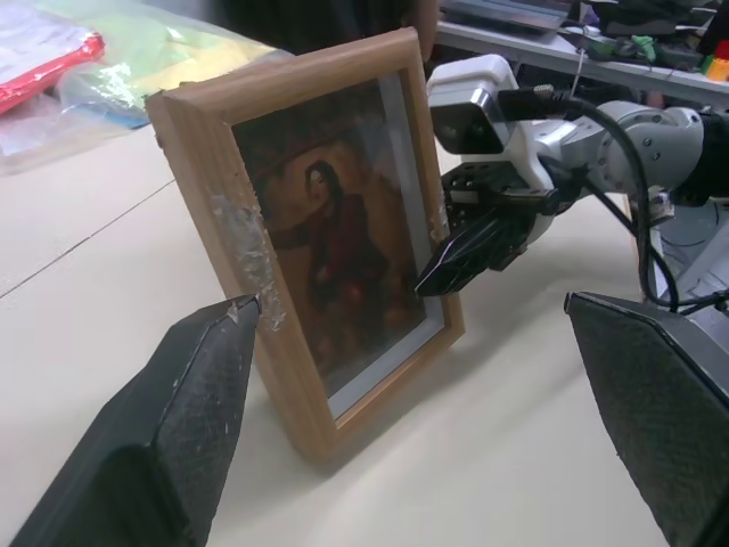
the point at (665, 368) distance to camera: 6.9 centimetres.
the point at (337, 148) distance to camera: 19.3 centimetres.
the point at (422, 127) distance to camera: 21.5 centimetres.
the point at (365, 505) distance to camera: 20.6 centimetres.
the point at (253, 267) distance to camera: 17.2 centimetres.
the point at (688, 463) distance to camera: 6.4 centimetres.
